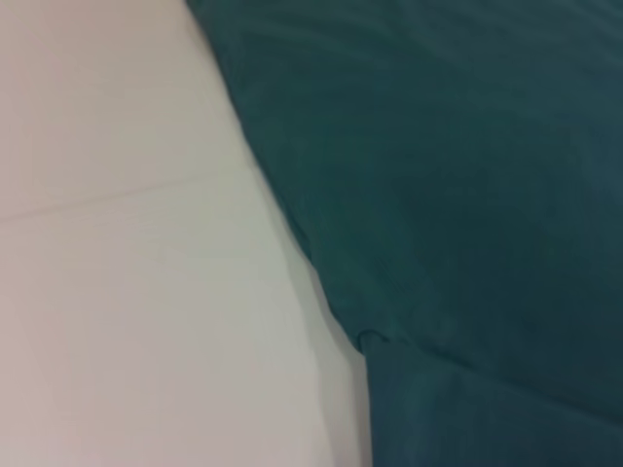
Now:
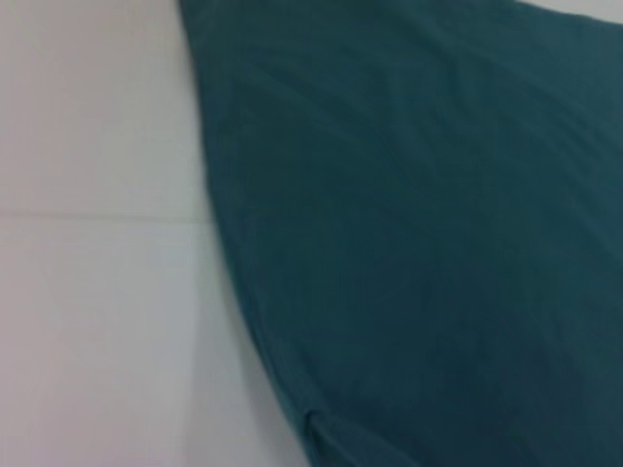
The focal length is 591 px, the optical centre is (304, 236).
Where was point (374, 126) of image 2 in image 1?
[396, 43]
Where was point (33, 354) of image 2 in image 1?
[138, 317]
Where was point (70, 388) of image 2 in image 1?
[177, 338]
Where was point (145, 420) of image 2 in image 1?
[250, 350]
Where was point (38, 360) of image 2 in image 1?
[143, 321]
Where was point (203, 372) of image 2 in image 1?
[291, 299]
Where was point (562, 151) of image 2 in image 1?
[593, 15]
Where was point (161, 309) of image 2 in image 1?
[238, 255]
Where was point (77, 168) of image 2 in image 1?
[130, 154]
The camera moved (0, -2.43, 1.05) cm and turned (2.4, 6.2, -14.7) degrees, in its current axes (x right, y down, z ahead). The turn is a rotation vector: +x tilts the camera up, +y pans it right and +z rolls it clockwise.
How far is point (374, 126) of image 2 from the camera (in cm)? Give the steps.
Match in image 1: (396, 43)
Lens distortion: small
With the camera's turn undone = (396, 43) rotated by (-2.4, -6.2, 14.7) degrees = (373, 93)
Parallax in y = 93 − 126 = -33 px
Pixels from centre = 93 − 236 = -143 px
Depth = (focal length × move down − pixels from centre × move ahead) / parallax = (591 × (-2.43) − (-143) × 1.05) / (-33) = (-1436.13 − (-150.15)) / (-33) = -1285.98 / (-33) = 39.0 cm
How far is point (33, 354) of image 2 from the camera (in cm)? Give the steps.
Match in image 1: (138, 317)
Lens distortion: small
With the camera's turn undone = (138, 317) rotated by (-2.4, -6.2, 14.7) degrees = (47, 290)
Parallax in y = 290 − 354 = -64 px
Pixels from centre = 290 − 236 = 54 px
Depth = (focal length × move down − pixels from centre × move ahead) / parallax = (591 × (-2.43) − 54 × 1.05) / (-64) = (-1436.13 − 56.7) / (-64) = -1492.83 / (-64) = 23.3 cm
